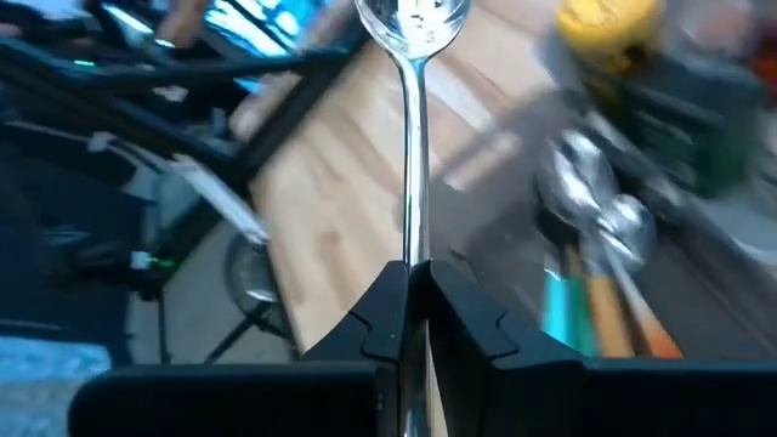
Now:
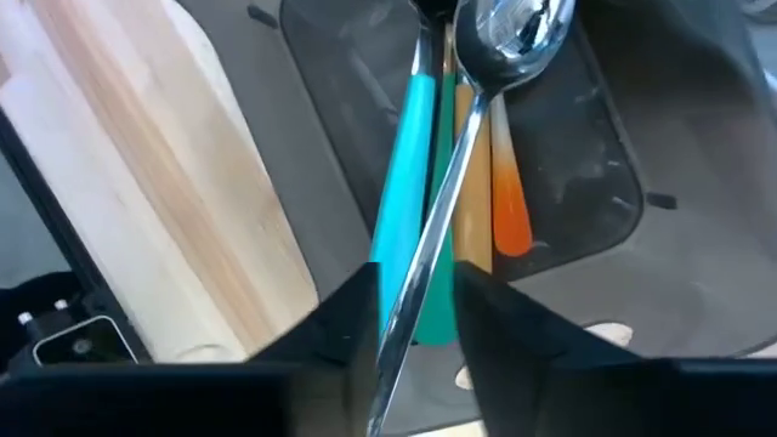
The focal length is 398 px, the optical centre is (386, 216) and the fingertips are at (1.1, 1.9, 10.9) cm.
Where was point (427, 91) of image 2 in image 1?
[562, 288]
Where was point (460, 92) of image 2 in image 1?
[595, 283]
